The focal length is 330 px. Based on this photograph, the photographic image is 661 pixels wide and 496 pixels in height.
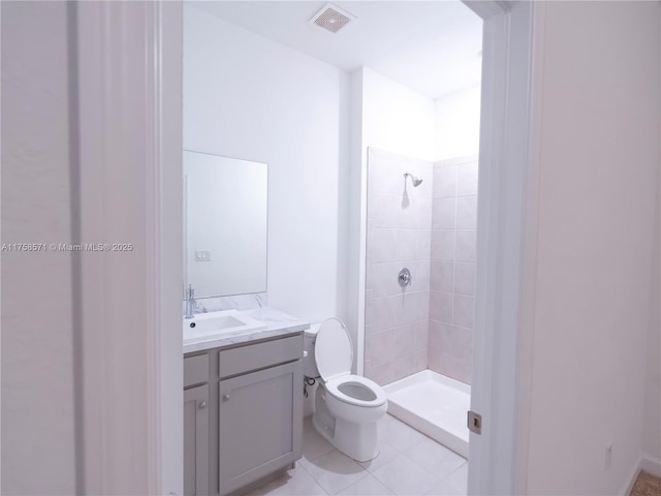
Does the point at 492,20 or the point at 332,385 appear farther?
the point at 332,385

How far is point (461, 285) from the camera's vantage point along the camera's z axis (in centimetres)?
285

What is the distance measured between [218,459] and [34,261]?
1.63m

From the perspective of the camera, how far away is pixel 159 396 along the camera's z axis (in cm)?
36

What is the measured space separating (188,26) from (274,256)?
143 centimetres

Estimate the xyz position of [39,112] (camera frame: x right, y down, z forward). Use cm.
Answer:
(-26, -12, 29)

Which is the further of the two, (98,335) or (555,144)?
(555,144)

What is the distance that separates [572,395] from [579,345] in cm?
17

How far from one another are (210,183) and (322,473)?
1.84 m

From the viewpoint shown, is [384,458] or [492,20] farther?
[384,458]

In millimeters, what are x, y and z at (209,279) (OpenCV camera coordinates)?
(-754, 196, 2039)

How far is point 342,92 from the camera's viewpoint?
2561 millimetres

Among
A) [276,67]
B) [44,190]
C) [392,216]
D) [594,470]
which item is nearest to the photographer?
[44,190]

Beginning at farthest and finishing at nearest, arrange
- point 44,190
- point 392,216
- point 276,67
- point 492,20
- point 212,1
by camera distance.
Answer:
point 392,216
point 276,67
point 212,1
point 492,20
point 44,190

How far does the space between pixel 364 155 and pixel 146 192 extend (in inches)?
90.8

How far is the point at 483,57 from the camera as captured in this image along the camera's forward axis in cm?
87

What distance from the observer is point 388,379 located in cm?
278

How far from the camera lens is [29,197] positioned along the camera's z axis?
0.97ft

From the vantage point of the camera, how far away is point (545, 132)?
88cm

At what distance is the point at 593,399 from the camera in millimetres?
1266

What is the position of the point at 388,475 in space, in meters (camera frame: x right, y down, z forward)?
(0.34, 1.32, 1.90)

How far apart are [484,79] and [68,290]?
1.00 metres

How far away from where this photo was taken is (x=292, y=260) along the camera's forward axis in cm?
235
